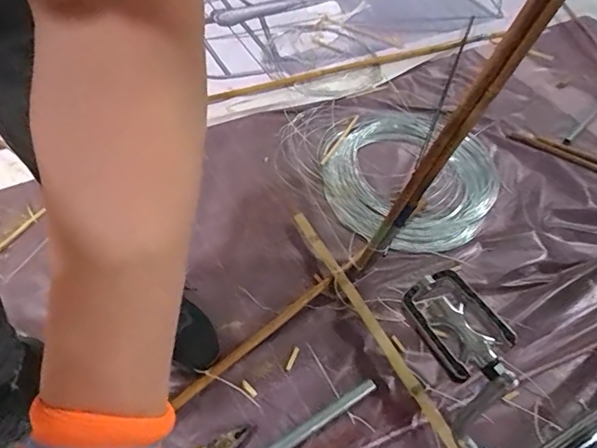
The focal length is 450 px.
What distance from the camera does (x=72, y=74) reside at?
0.217 meters

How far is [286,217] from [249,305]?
25.5cm

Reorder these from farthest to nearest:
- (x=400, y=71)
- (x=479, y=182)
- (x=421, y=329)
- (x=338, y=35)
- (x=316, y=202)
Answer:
1. (x=338, y=35)
2. (x=400, y=71)
3. (x=479, y=182)
4. (x=316, y=202)
5. (x=421, y=329)

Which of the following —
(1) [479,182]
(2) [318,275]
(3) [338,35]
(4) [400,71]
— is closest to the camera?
(2) [318,275]

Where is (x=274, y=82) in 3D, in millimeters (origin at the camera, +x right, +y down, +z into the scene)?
(-80, -462, 1481)

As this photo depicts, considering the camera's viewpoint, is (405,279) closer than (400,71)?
Yes

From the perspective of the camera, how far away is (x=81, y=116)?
22.0 centimetres

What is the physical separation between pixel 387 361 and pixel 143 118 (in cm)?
78.7

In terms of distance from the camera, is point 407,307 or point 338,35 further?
point 338,35

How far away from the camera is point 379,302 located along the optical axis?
977 millimetres

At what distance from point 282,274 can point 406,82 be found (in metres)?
0.879

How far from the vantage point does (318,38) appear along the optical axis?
165.5 centimetres

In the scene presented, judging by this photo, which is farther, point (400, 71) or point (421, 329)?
point (400, 71)

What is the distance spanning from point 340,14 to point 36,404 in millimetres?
1873

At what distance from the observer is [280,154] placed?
124.2 cm

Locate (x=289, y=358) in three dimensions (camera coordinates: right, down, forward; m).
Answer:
(-0.017, 0.262, 0.886)

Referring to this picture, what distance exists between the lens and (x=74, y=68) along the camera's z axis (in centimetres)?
21.6

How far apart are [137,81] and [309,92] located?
127.3 centimetres

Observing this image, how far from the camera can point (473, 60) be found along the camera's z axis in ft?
5.377

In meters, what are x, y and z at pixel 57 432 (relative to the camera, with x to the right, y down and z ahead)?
(-0.106, 0.092, 0.199)

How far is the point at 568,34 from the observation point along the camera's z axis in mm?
1994

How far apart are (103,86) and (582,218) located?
53.21 inches

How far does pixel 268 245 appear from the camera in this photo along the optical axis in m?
1.071
